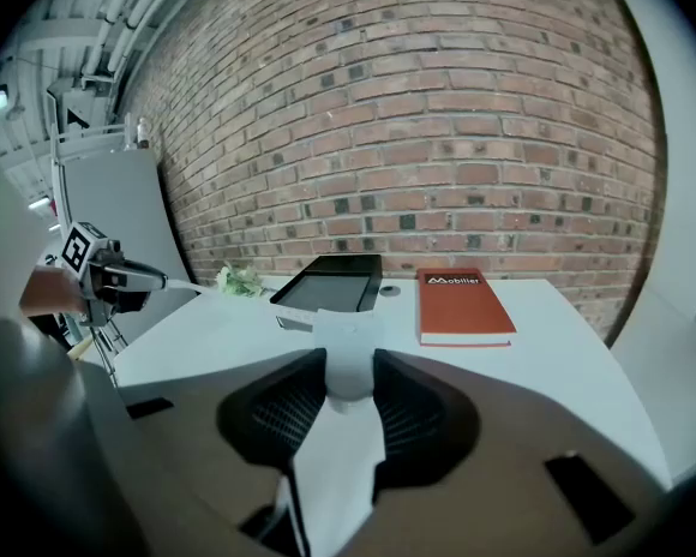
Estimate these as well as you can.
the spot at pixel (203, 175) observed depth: 59.2 centimetres
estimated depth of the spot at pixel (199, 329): 43.6 centimetres
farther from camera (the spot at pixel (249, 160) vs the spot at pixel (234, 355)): the spot at pixel (249, 160)
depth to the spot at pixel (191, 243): 83.0 centimetres
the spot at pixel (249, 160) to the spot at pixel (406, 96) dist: 51.8 centimetres
